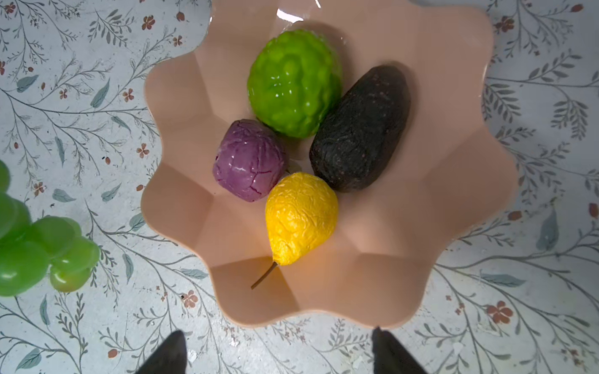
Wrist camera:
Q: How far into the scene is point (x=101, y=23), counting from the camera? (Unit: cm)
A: 31.1 centimetres
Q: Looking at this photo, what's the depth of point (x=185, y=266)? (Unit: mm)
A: 259 millimetres
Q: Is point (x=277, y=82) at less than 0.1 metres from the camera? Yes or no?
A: no
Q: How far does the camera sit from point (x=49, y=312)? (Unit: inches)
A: 10.8 inches
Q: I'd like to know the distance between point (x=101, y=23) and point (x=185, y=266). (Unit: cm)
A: 27.7 centimetres
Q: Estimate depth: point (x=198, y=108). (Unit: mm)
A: 237 millimetres
